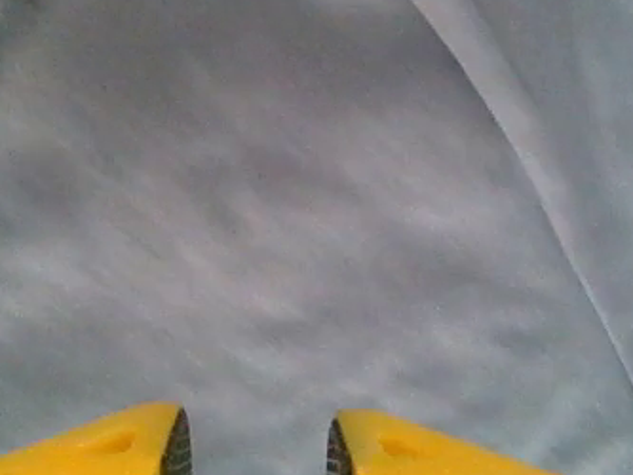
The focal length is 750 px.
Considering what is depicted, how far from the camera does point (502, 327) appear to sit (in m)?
0.21

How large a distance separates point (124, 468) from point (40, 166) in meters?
0.09

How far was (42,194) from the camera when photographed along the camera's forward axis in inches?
5.69

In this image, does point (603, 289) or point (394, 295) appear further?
point (603, 289)

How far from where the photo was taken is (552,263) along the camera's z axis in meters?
0.21

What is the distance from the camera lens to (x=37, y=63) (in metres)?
0.14

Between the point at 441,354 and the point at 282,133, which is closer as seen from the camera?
the point at 282,133

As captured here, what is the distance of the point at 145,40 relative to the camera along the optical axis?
14.2cm

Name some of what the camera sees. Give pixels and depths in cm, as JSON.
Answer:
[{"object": "grey fabric", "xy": [267, 90], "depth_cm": 15.7}]

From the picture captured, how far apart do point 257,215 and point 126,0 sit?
0.180 ft

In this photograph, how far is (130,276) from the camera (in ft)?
0.52

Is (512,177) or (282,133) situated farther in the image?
(512,177)

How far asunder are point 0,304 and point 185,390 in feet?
0.16

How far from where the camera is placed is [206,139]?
15.5 centimetres

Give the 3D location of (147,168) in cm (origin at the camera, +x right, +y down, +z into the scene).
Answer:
(-3.5, -1.4, 15.2)

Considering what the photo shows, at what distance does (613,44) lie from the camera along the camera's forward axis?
19.3 centimetres

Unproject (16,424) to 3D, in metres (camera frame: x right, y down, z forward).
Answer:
(-0.065, 0.041, 0.161)
